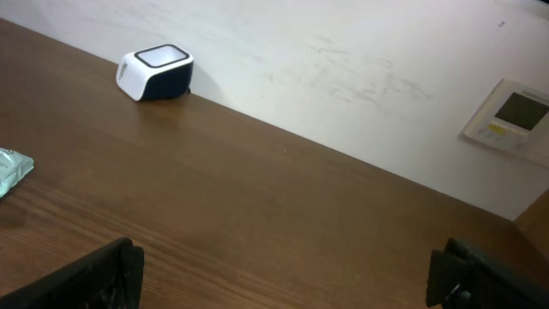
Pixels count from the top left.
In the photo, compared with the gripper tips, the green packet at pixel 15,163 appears higher.
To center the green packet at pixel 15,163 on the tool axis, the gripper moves 24.9 cm left and 4.8 cm down.
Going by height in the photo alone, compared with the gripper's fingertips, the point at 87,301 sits lower.
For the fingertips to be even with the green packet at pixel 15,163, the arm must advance 16.5 cm.
